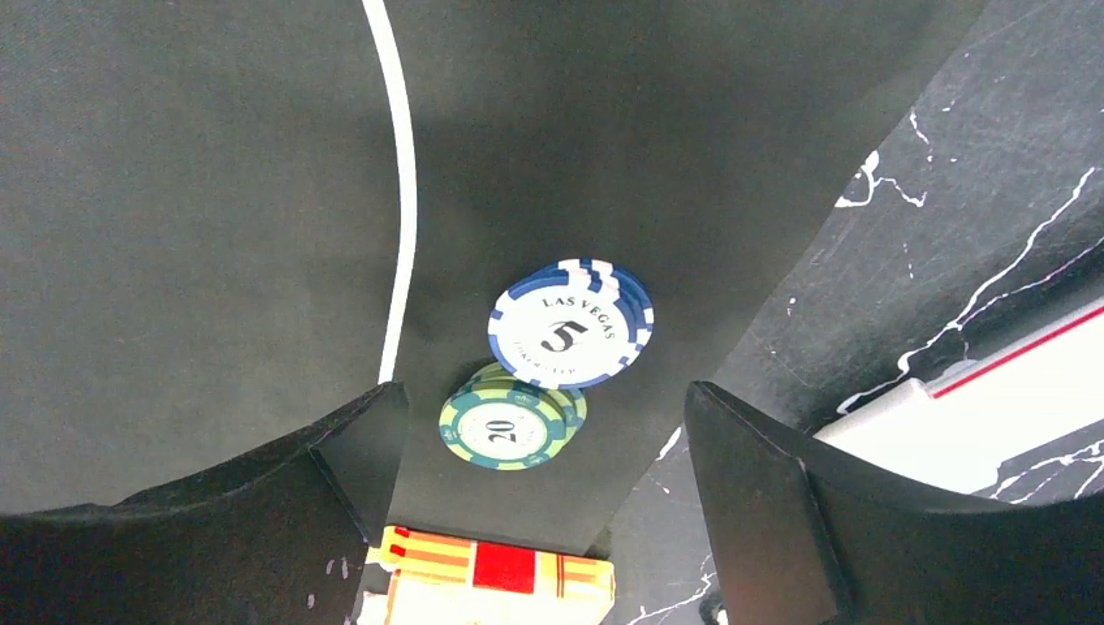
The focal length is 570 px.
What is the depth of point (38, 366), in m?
0.179
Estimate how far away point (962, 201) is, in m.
0.134
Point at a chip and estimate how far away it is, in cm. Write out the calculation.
Pixel: (504, 423)
Edges: (439, 424), (565, 424)
Apparent span = 565 - 439 = 126 px
True span ≈ 4.0 cm
Depth = focal length × true span / apparent span = 570 × 4.0 / 126 = 18.1 cm
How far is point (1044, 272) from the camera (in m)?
0.147
